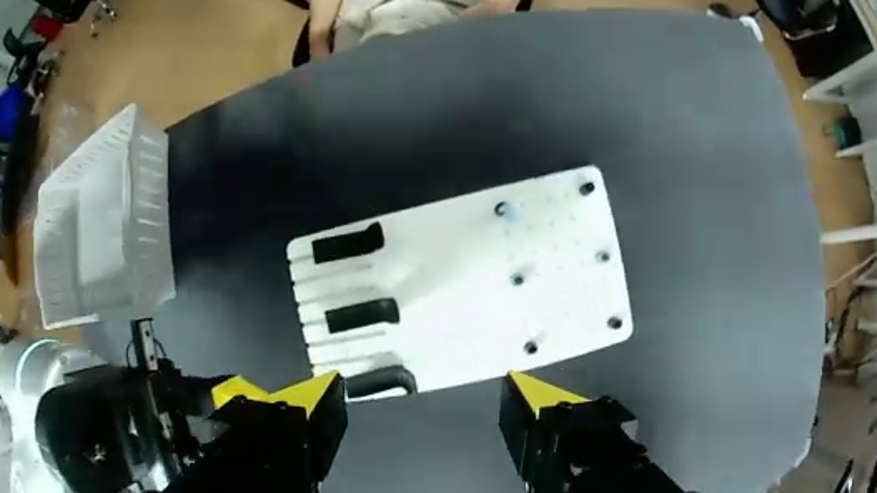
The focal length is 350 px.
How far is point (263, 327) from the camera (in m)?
0.32
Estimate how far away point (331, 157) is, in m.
0.32
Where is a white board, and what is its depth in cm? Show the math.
Location: (518, 288)
Endpoints: (439, 201), (483, 379)
Apparent size = √((483 - 439)² + (379 - 201)²) = 183 px
True size ≈ 16.1 cm
Distance from the camera = focal length · true size / apparent size = 350 · 16.1 / 183 = 30.8 cm
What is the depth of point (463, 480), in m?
0.30
